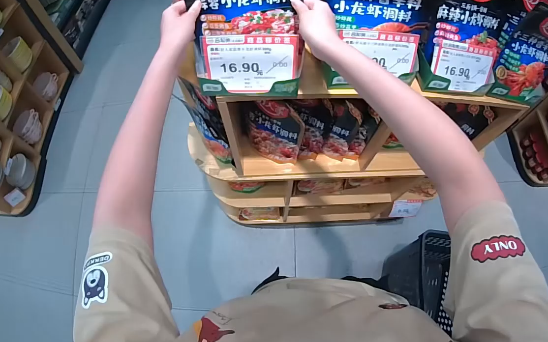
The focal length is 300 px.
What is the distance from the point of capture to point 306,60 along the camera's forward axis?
20.51 inches

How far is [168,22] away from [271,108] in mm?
336

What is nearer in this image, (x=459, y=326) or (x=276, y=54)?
(x=459, y=326)

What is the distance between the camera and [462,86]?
492 millimetres

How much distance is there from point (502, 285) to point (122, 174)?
37.4cm

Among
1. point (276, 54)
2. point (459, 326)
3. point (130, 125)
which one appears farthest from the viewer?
point (276, 54)

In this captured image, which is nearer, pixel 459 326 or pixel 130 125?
pixel 459 326

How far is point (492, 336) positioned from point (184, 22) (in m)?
0.501

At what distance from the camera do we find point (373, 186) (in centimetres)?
115.8

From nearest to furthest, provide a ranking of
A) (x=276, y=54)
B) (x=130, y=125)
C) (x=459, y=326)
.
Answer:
(x=459, y=326) → (x=130, y=125) → (x=276, y=54)

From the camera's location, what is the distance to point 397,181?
1152 millimetres

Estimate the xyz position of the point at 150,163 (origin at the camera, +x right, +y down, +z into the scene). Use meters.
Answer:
(-0.146, -0.009, 0.338)

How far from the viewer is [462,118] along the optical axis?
72.7 cm

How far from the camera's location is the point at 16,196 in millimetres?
1417

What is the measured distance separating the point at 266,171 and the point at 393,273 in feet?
3.498

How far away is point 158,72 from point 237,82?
160 mm

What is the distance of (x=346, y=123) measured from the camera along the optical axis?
27.68 inches

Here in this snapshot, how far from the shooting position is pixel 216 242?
1.434 m

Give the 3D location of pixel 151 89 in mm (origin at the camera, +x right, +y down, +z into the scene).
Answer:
(-148, -100, 338)

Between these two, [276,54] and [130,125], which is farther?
[276,54]

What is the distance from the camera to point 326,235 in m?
1.455

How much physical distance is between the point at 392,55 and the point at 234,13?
0.267 metres

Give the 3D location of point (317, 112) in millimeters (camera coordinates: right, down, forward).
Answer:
(103, -138, 702)
